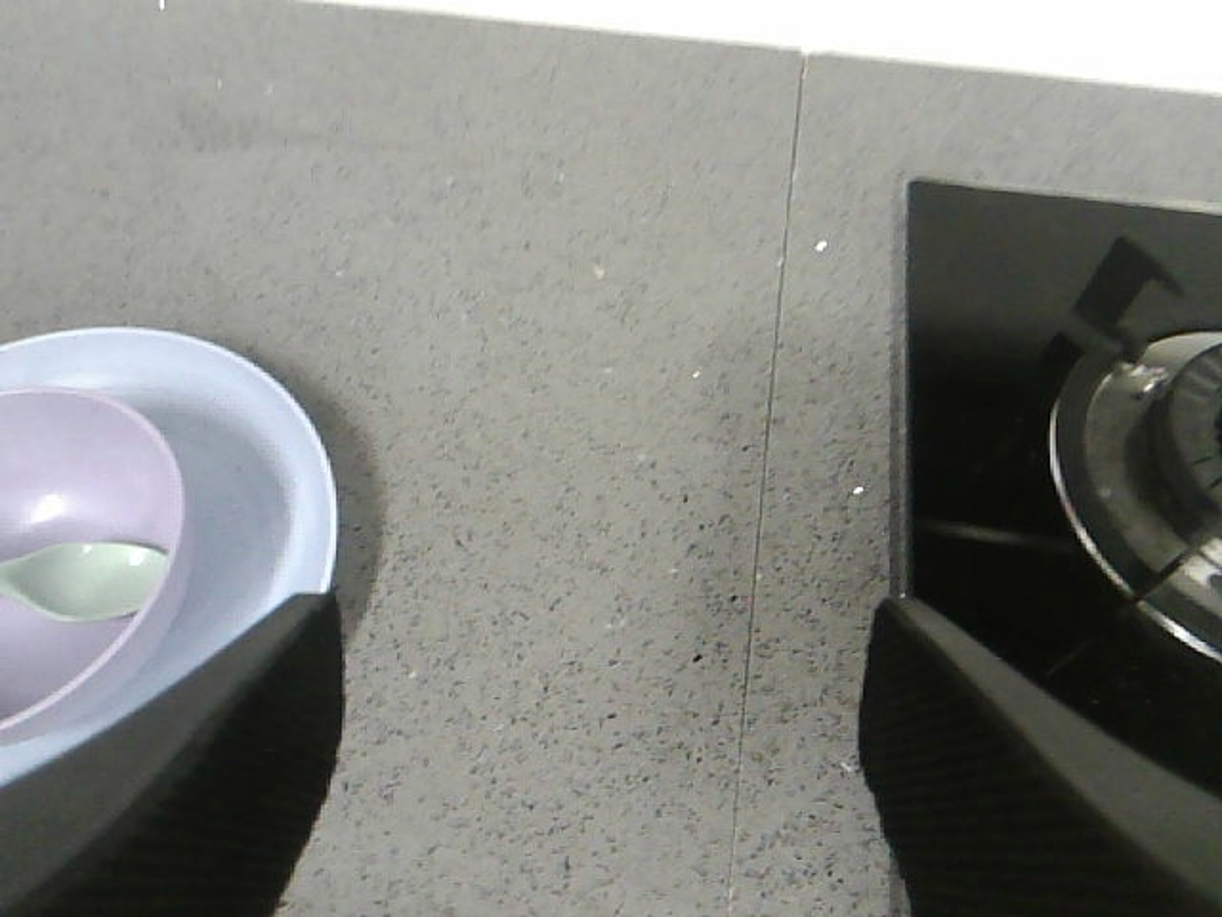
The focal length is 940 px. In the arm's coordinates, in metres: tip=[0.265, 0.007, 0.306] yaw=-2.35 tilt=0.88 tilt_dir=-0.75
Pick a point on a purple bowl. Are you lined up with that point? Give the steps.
Purple bowl: pixel (86, 467)
Where the gripper would land if it went straight down: (615, 848)
Offset right in the image ≈ -0.218 m
Offset up in the image ≈ 0.142 m
Image right, in the arm's axes = (cos(yaw), sin(yaw)) = (cos(-2.35), sin(-2.35)) = (-0.703, -0.711)
Image up, in the arm's axes = (-sin(yaw), cos(yaw)) = (0.711, -0.703)
Move = offset right * image right + offset up * image up = -0.218 * (-0.703, -0.711) + 0.142 * (0.711, -0.703) = (0.254, 0.055) m
Goal = tip + move = (0.265, 0.007) + (0.254, 0.055) = (0.519, 0.062) m
Distance to move = sqrt(0.254^2 + 0.055^2) = 0.260 m
Lined up (within 0.02 m)? 0.260 >= 0.02, so no
